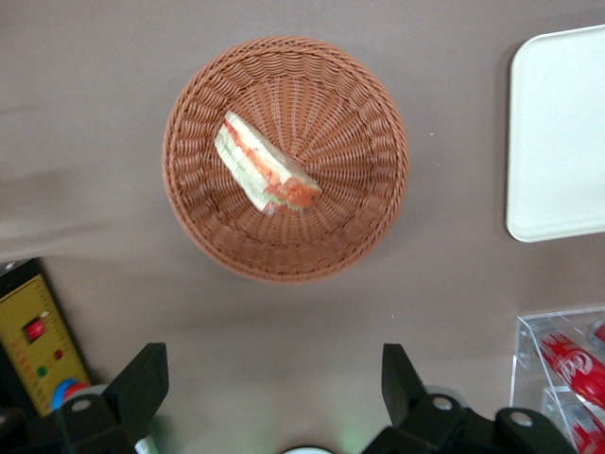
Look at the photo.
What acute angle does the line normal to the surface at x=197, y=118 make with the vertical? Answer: 58 deg.
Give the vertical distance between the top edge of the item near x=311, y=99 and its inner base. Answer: 4.3 cm.
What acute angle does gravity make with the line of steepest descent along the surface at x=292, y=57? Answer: 27 deg.
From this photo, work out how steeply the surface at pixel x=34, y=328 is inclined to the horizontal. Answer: 89 deg.
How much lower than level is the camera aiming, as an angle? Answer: 72 deg.
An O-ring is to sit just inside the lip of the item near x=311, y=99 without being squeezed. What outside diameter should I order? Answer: 27.4 cm.
